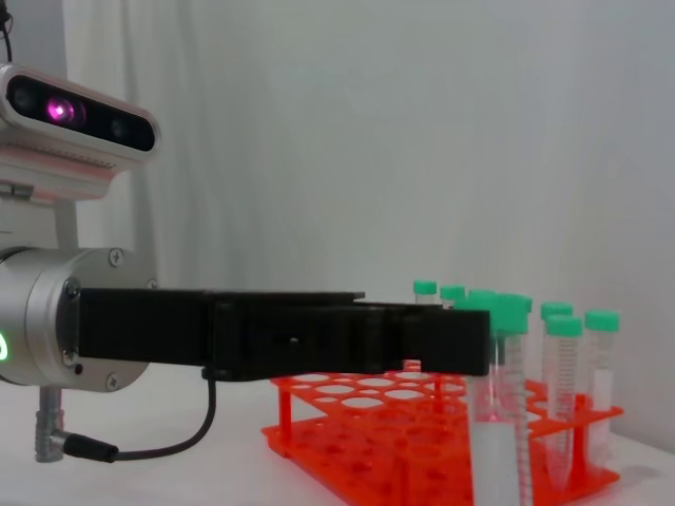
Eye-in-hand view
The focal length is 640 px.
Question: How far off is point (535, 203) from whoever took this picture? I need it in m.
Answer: approx. 0.557 m

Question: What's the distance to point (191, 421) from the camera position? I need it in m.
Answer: approx. 0.561 m

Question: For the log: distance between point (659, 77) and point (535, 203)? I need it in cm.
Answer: approx. 14.0 cm

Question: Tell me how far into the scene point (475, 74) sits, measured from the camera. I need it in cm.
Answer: approx. 59.9 cm

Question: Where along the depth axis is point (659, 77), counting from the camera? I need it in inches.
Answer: approx. 18.2 in

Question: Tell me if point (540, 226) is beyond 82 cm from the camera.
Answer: no

